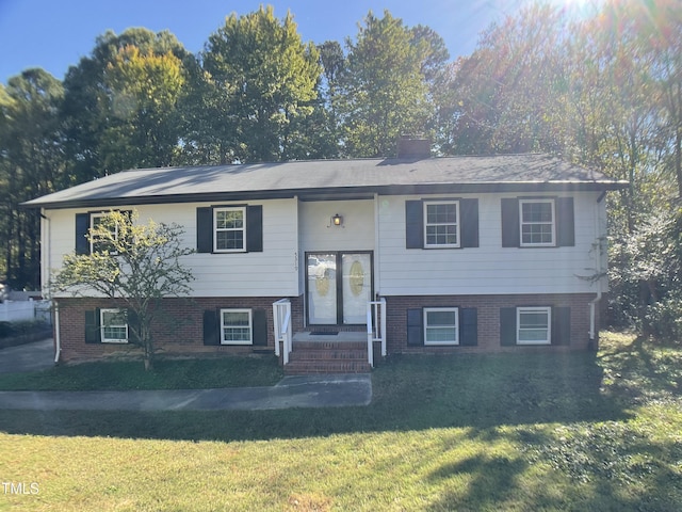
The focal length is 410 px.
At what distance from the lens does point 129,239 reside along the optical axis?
956 centimetres

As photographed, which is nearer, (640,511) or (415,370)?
(640,511)

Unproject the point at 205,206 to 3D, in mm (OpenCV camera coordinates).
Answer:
(-3375, -1231, 10188)

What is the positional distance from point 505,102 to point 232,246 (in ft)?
57.5

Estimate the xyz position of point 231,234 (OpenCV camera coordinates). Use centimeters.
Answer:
(-271, -54, 1018)

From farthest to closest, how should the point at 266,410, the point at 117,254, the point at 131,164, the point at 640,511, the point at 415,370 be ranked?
the point at 131,164 > the point at 117,254 > the point at 415,370 > the point at 266,410 > the point at 640,511

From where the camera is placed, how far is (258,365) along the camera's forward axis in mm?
9227

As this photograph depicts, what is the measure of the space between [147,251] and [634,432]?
31.8 feet

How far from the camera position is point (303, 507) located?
3.79m

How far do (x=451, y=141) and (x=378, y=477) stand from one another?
23.6 metres

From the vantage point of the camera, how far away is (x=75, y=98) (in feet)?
87.1

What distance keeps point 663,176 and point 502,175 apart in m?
7.85

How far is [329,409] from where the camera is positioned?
258 inches

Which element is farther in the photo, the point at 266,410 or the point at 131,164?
the point at 131,164

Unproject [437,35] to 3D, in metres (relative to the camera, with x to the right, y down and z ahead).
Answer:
(7.45, -16.99, 31.67)

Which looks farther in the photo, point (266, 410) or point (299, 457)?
point (266, 410)

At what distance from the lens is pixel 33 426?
254 inches

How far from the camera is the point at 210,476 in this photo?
4.42 metres

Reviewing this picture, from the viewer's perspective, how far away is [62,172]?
87.9 feet

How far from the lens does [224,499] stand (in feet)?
12.9

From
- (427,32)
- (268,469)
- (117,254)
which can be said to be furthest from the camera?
(427,32)

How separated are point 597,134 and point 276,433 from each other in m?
16.8

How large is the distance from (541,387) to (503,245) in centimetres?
345
